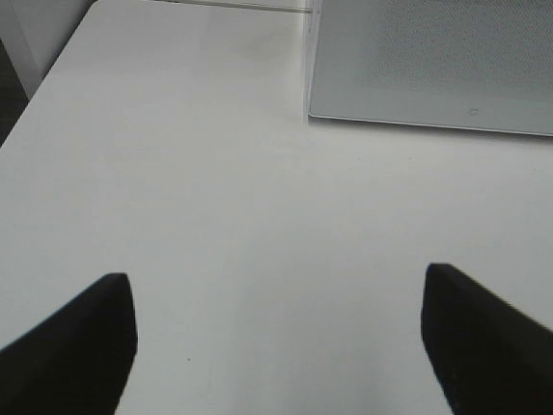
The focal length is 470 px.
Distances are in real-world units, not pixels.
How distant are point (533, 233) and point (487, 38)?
0.613 feet

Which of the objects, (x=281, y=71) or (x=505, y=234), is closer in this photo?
(x=505, y=234)

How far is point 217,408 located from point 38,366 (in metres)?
0.290

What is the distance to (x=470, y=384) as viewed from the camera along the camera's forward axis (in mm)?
99

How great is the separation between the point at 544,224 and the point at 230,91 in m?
0.373

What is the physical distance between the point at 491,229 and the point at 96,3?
2.036 ft

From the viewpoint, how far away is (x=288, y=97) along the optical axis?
0.577 meters

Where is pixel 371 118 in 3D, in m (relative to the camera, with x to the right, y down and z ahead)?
(0.105, -0.099, 0.524)

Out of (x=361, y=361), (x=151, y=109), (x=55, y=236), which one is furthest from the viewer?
(x=151, y=109)

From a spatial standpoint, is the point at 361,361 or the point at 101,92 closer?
the point at 361,361

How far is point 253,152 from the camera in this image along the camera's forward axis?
51.5 cm

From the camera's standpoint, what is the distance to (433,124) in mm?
527

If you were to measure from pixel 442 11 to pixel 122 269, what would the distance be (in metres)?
0.358

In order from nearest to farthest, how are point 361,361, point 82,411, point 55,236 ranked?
point 82,411 → point 361,361 → point 55,236

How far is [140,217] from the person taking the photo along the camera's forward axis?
45.2cm

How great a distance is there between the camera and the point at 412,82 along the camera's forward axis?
479mm

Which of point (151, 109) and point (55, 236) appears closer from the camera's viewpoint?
point (55, 236)

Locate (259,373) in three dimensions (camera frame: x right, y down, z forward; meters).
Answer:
(-0.013, 0.124, 0.362)

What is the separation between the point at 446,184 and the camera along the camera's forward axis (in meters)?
0.490

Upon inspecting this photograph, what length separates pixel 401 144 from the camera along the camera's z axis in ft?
1.731

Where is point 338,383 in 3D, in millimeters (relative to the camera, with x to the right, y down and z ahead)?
(46, 130, 360)

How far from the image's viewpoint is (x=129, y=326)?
11.9 centimetres

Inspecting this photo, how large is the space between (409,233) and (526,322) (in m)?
0.367
